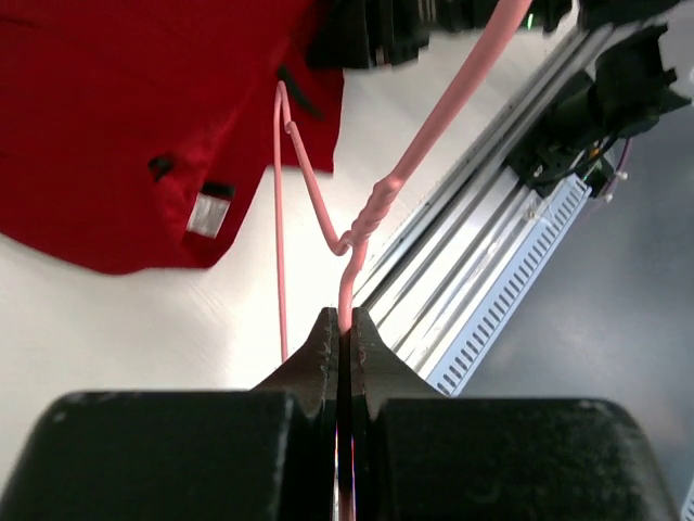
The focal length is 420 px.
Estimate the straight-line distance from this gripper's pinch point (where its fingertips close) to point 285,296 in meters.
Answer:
0.248

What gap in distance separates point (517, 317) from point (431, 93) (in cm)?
27.3

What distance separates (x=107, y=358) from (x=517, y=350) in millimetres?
405

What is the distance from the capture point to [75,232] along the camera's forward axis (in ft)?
1.072

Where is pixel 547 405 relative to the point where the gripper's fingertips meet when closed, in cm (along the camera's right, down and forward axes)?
(1.8, -0.6, -11.6)

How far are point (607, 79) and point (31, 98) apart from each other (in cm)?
52.1

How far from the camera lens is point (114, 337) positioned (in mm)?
336

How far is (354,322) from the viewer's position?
122mm

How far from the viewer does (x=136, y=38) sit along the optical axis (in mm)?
340

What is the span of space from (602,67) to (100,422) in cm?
53.5

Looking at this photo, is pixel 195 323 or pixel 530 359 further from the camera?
pixel 530 359

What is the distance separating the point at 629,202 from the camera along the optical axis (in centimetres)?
57.3

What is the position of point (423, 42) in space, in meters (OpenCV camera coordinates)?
(0.061, -0.176, 0.355)

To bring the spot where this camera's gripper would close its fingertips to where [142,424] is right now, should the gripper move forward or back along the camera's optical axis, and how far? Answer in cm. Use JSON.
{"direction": "back", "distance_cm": 11.7}

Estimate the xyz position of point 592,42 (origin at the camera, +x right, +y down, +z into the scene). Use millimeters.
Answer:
(348, -302, 607)

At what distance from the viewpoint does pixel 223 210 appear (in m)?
0.374

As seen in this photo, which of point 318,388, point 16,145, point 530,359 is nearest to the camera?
point 318,388

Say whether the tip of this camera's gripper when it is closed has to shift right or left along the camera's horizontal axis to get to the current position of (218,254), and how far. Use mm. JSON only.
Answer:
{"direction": "left", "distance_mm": 112}

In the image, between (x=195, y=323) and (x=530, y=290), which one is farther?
(x=530, y=290)

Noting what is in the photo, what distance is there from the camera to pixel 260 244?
1.276 feet

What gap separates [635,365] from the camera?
0.532 metres

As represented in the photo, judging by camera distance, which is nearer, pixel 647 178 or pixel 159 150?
pixel 159 150

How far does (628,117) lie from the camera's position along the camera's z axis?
0.429 meters

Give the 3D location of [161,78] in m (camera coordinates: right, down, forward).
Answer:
(-0.154, -0.143, 0.347)

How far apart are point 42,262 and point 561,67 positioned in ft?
2.096

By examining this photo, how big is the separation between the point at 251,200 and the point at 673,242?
1.925 feet

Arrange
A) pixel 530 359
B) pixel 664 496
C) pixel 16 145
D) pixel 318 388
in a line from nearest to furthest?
pixel 664 496 < pixel 318 388 < pixel 16 145 < pixel 530 359
